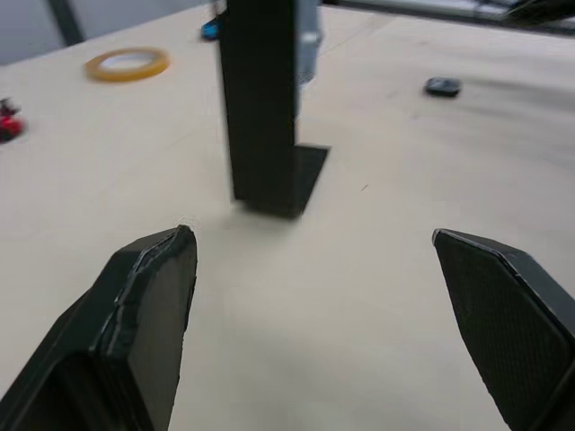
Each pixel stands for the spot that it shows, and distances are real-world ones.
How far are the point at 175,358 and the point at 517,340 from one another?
0.07 m

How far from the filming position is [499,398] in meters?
0.07

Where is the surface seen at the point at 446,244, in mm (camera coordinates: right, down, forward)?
(44, 8, 91)

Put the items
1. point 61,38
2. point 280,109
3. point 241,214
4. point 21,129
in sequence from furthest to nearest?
point 61,38, point 21,129, point 241,214, point 280,109

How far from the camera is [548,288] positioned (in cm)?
6.2

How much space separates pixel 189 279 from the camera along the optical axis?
3.55 inches

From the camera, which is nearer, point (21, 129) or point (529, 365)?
point (529, 365)

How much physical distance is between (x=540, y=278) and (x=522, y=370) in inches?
0.69

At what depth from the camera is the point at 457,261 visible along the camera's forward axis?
3.41 inches

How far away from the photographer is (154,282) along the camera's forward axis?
0.210 ft

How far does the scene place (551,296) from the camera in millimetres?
60

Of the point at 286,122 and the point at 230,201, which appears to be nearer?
the point at 286,122

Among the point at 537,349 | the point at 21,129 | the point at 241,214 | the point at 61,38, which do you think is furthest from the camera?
the point at 61,38

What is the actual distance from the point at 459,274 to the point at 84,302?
0.08 metres

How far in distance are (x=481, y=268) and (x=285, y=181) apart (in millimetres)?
169

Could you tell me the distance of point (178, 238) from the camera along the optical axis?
85 millimetres

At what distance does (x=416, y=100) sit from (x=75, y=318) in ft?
1.43

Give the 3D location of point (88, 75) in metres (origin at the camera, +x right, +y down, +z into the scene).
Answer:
(-0.281, -0.207, 0.511)

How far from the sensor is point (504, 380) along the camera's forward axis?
69mm

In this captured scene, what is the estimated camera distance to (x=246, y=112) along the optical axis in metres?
0.21

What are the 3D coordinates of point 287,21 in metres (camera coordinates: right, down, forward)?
(0.005, -0.097, 0.171)

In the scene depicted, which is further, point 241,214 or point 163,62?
point 163,62
